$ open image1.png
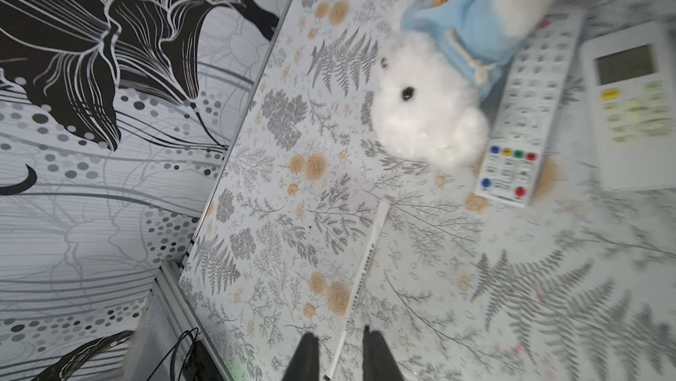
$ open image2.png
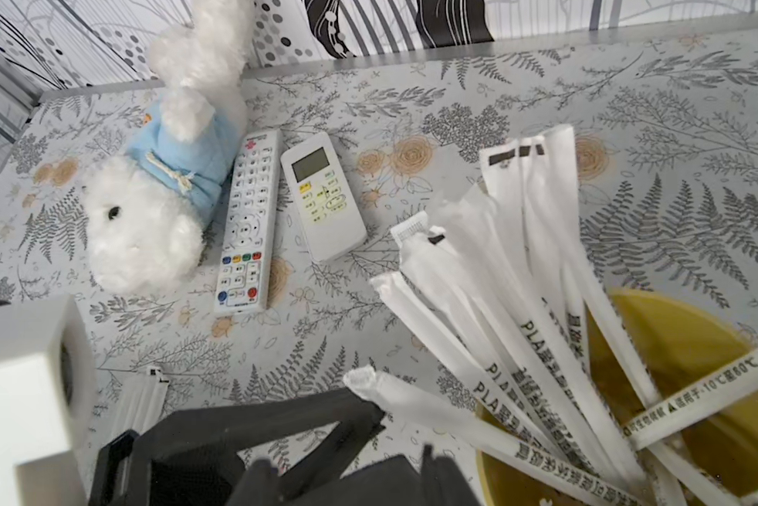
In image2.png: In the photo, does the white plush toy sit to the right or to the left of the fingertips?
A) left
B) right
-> A)
